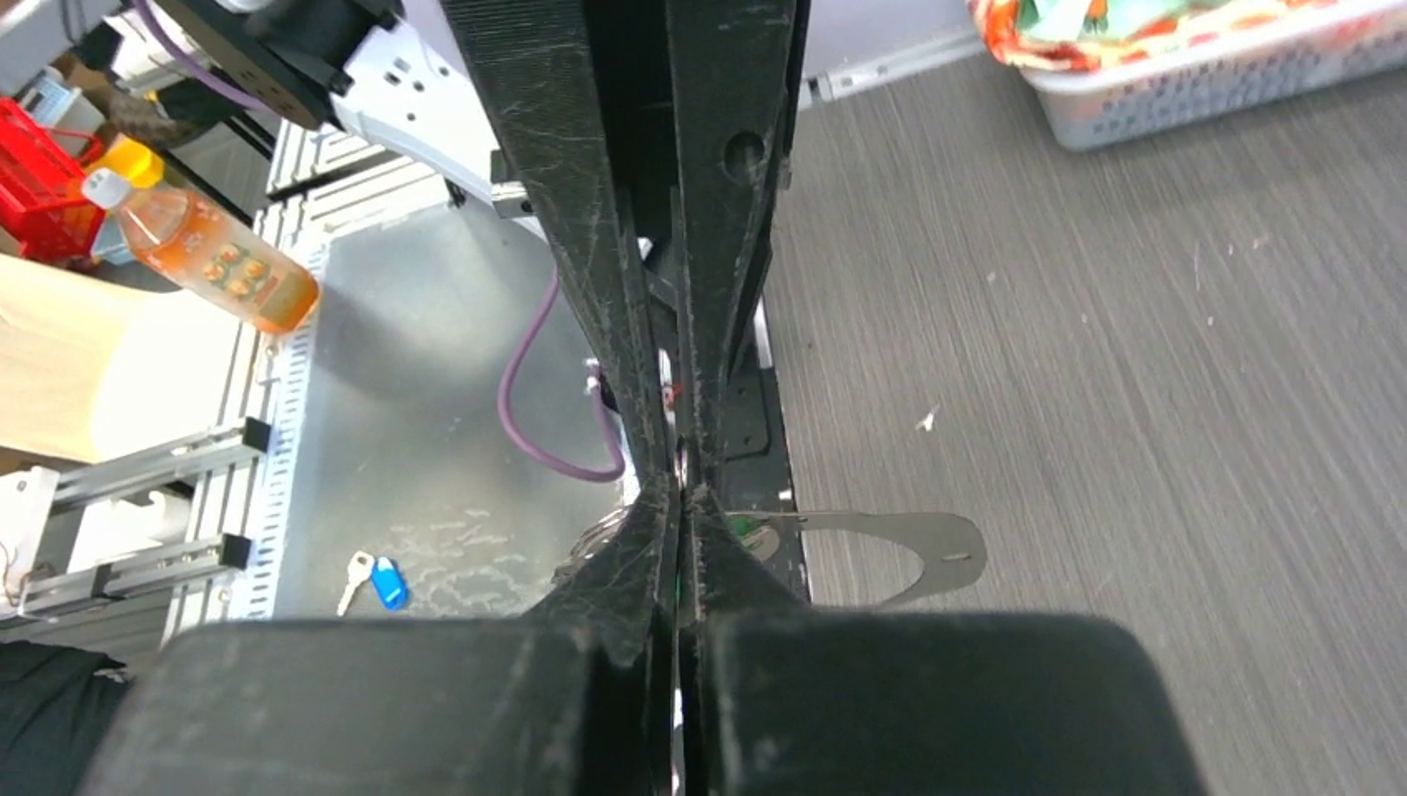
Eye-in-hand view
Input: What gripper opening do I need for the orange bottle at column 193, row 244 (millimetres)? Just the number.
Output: 77
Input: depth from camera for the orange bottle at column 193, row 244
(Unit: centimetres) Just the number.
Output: 62.9
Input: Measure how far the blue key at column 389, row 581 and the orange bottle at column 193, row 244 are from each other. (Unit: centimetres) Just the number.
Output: 34.9
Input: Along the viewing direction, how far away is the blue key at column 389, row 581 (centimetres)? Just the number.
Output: 58.3
